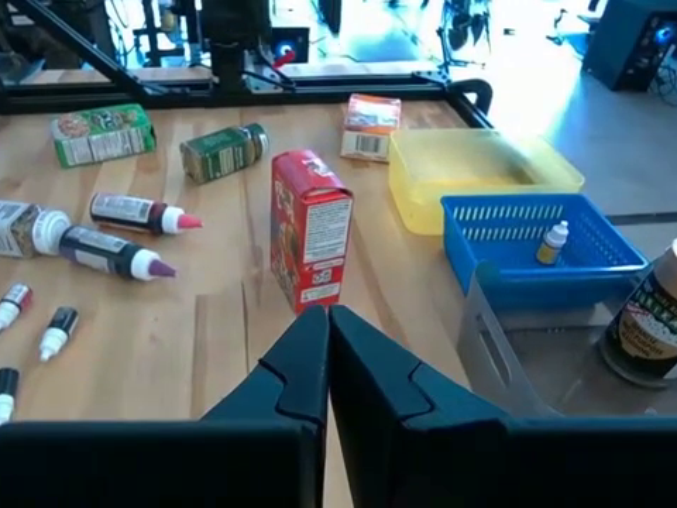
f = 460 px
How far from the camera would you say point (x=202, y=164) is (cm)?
53.6cm

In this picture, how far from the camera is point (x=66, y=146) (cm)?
53.8cm

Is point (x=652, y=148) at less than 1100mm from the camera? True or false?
false

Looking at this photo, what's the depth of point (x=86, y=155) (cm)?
55.8cm

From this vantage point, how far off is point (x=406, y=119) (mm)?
728mm

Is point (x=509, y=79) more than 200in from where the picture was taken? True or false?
false

